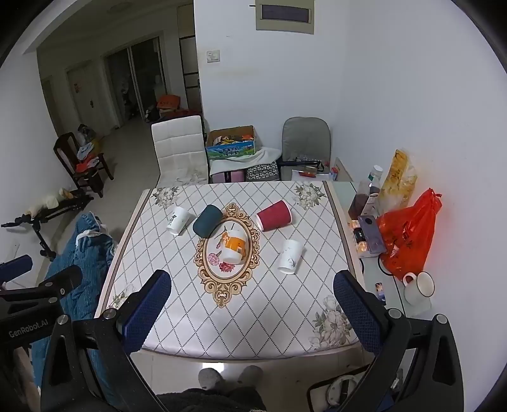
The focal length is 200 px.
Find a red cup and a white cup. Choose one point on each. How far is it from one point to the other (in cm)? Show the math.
Red cup: pixel (275, 216), depth: about 66.4 cm
White cup: pixel (178, 218), depth: about 67.4 cm
Gap across the image: about 34.7 cm
Depth gap = 67.4 - 66.4 = 1.0 cm
Distance = sqrt(gap across the image^2 + depth gap^2) = sqrt(34.7^2 + 1.0^2) = 34.7 cm
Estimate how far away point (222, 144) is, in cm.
129.4
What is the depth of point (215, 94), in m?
1.212
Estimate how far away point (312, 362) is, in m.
0.911
